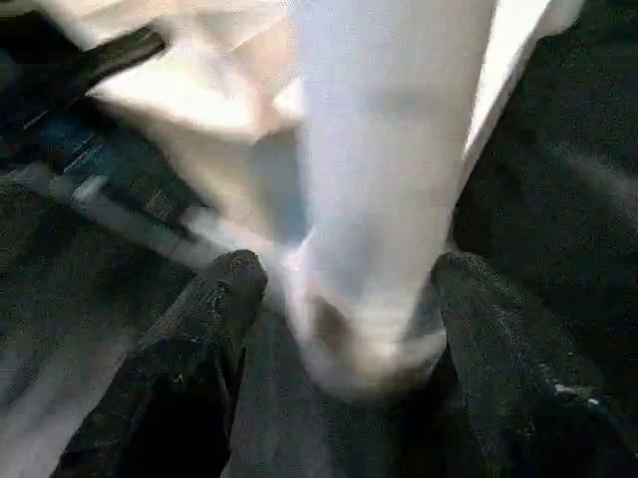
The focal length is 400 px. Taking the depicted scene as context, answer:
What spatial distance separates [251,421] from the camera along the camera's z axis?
18.3 cm

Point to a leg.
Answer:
[384,179]
